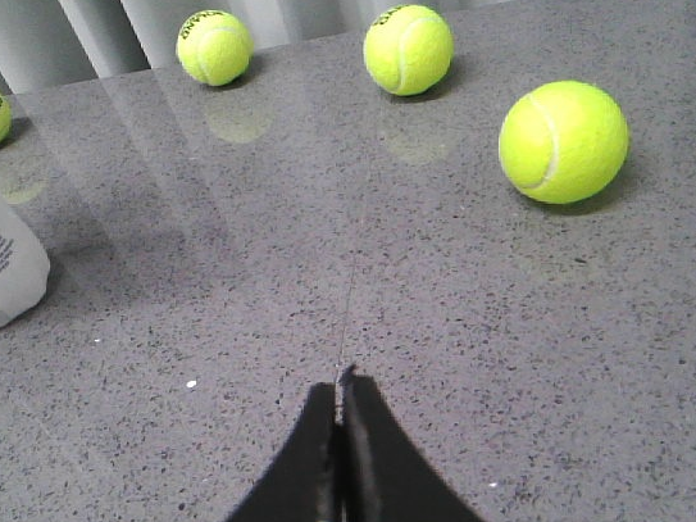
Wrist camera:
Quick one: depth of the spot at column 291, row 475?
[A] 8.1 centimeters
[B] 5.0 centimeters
A
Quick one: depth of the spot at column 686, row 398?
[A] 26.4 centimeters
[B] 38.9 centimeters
A
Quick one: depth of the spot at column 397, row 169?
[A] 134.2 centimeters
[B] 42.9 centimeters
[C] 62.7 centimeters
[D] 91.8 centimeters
B
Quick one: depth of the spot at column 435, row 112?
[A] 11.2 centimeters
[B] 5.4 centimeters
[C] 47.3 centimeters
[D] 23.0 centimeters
C
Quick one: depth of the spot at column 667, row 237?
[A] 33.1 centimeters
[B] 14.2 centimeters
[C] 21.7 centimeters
A
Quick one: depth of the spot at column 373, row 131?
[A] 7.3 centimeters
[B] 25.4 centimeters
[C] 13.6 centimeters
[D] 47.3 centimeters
D
